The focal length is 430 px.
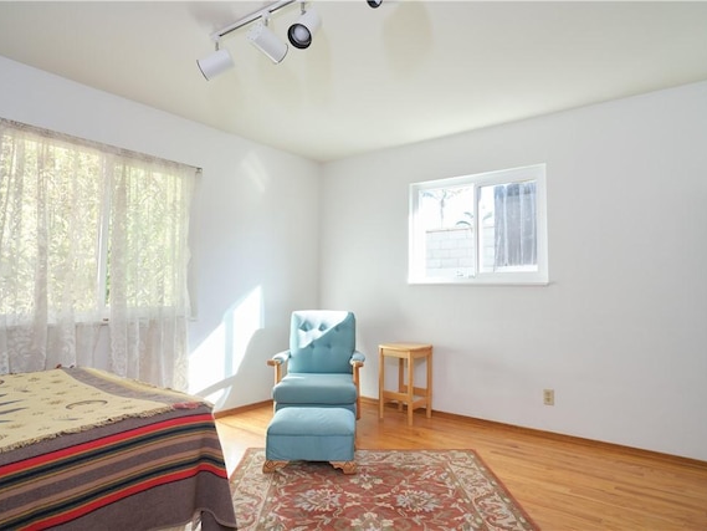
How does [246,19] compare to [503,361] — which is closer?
[246,19]

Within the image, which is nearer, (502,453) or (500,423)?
(502,453)

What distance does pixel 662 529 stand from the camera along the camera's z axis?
213 centimetres

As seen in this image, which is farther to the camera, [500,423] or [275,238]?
[275,238]

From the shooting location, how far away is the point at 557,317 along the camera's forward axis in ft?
11.4

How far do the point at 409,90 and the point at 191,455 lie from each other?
8.74 feet

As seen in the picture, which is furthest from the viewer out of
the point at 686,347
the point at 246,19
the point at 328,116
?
the point at 328,116

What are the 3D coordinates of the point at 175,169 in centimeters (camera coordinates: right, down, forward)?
(-149, -80, 357)

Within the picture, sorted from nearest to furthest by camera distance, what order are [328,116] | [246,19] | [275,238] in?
[246,19] < [328,116] < [275,238]

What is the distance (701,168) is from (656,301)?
0.94 meters

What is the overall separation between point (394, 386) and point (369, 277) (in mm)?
1126

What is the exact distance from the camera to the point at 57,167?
2.86 m

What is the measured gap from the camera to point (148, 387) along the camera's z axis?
6.98 ft

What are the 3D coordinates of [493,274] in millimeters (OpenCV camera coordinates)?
(1246, 77, 3857)

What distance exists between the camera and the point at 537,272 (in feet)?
11.9

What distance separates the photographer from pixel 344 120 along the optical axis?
12.1ft

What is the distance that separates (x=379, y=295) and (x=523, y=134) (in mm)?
2006

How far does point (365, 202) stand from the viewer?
183 inches

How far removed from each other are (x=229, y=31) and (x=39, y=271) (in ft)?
6.29

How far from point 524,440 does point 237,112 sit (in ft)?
11.4

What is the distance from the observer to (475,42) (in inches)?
98.3

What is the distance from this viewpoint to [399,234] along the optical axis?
14.4ft

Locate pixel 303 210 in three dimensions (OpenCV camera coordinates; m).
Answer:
(-0.56, -0.62, 4.85)
